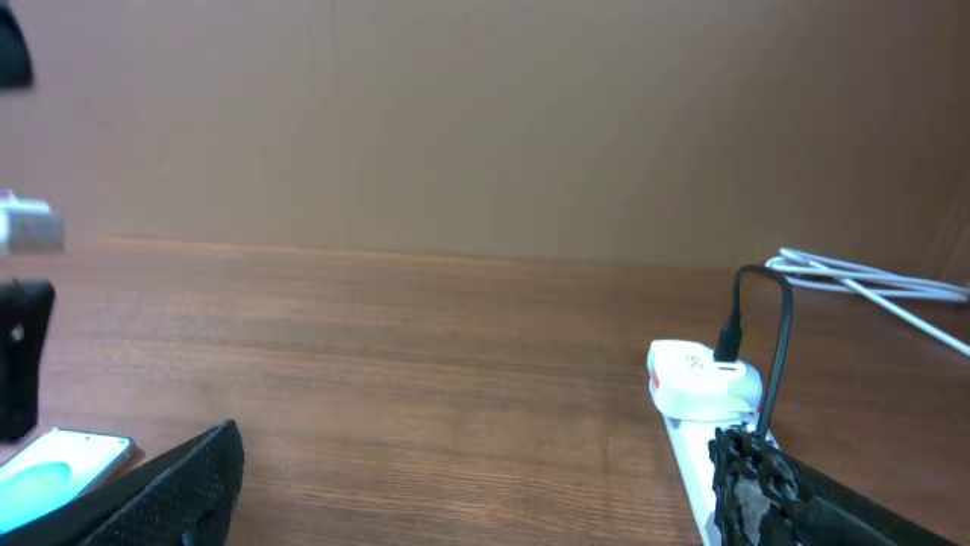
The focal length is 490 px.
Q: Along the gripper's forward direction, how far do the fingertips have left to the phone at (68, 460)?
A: I'd say 16 centimetres.
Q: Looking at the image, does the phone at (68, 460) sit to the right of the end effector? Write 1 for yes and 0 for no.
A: 0
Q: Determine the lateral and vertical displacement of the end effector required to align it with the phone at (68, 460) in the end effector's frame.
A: Move 27 centimetres left and 17 centimetres down.
